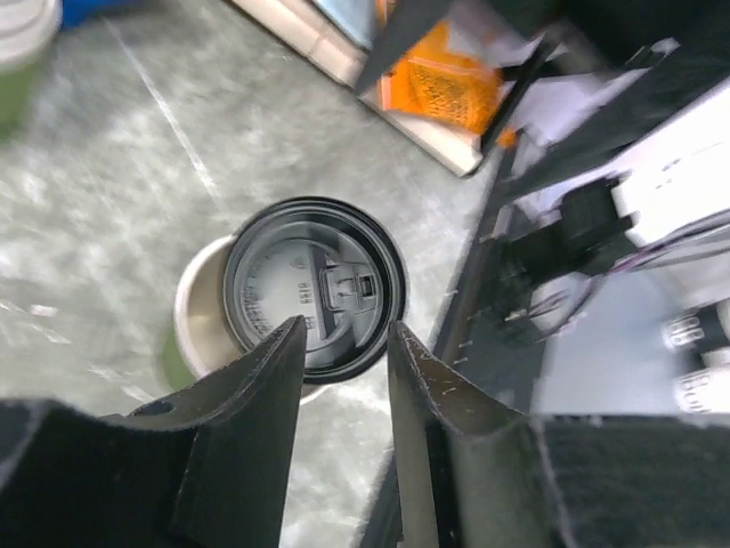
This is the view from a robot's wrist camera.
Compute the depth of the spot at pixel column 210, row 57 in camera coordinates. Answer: 15.5 inches
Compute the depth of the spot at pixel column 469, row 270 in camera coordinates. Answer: 20.1 inches
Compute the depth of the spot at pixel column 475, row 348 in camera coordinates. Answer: 18.2 inches
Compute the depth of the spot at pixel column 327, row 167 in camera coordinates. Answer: 17.0 inches
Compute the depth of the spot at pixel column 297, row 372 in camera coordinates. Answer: 5.3 inches
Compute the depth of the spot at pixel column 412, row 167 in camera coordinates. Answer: 20.2 inches
